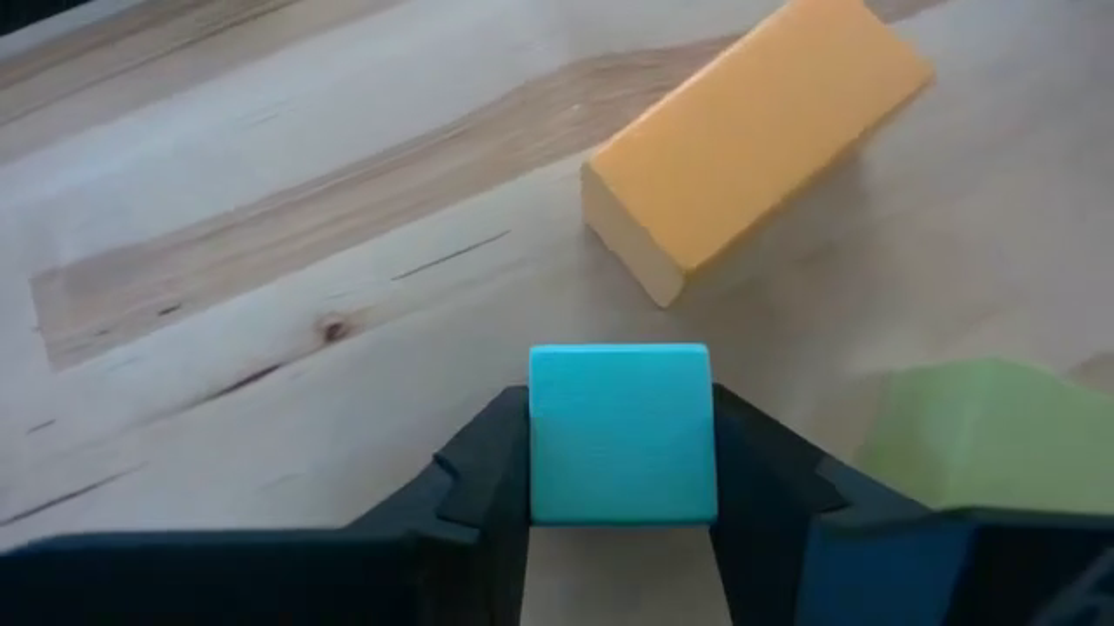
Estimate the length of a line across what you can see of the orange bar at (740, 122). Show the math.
Real size ≈ 2.9 cm
Edges: (697, 72), (797, 190)
Size in pixels = √((797 - 697)² + (190 - 72)²) = 155 px
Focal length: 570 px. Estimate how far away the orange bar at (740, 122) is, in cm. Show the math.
Distance from the camera = focal length × real size / size in pixels = 570 × 2.9 / 155 = 10.7 cm
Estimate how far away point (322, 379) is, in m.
0.125
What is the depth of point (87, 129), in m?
0.139
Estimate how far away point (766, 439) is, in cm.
8.1
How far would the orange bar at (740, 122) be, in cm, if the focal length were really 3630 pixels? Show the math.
Distance from the camera = focal length × real size / size in pixels = 3630 × 2.9 / 155 = 67.9 cm
